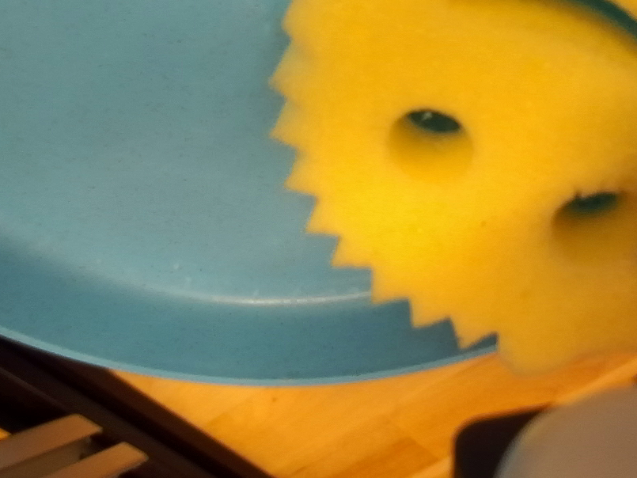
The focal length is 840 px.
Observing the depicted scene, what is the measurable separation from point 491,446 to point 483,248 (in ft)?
0.233

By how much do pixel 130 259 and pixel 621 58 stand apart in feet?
0.439

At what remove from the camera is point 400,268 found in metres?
0.171

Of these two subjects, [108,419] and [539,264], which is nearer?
[539,264]

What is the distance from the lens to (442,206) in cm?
16.0

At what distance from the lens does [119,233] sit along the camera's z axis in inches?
8.46

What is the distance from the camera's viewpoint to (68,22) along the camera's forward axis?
180 mm

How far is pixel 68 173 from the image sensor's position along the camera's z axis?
20.4 centimetres

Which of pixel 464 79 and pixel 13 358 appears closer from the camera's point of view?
pixel 464 79

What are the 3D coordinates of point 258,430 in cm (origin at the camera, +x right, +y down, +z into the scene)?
(-1.9, 6.1, 27.4)

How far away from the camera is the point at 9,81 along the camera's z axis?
188mm

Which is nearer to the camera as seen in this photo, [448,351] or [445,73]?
[445,73]

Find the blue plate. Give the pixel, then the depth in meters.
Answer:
[38, 104], 0.192 meters

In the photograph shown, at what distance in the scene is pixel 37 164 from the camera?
0.202m

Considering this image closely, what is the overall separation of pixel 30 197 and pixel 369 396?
119mm

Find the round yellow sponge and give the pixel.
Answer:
(527, 89)

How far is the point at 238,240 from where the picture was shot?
0.217 metres

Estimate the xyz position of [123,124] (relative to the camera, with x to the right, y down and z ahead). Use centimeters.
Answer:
(-4.4, -2.6, 19.6)

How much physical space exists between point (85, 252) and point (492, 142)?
0.114m
